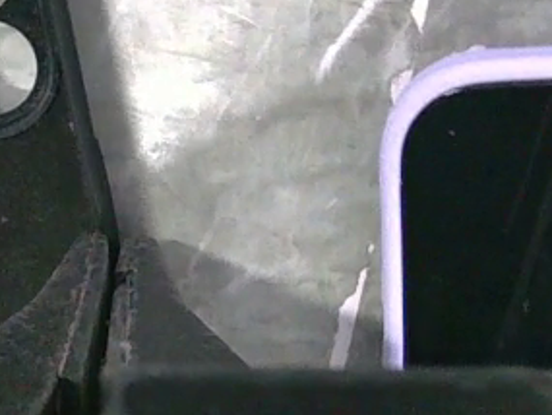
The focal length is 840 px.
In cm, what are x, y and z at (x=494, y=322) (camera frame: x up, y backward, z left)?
(-1.7, -13.1, -3.1)

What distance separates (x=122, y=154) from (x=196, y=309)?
31mm

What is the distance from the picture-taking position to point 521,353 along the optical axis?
13.1cm

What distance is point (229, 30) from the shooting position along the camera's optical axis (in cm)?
13.7

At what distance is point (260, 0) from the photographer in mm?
134

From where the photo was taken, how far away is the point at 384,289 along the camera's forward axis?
13.3 centimetres

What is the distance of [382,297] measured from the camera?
146mm

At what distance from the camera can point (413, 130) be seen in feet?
0.408

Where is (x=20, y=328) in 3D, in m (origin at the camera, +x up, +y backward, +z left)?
(-0.014, -0.095, 0.030)

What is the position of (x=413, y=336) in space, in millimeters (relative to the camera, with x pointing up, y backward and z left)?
(-19, -134, -20)

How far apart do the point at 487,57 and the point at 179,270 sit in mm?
65

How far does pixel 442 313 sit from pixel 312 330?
2.7 cm

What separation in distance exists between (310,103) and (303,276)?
3.0 centimetres

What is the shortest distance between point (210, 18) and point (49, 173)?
43 millimetres

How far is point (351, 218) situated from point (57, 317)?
0.192 ft

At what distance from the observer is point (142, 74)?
142 mm

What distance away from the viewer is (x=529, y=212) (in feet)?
0.408

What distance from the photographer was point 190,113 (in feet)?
0.469
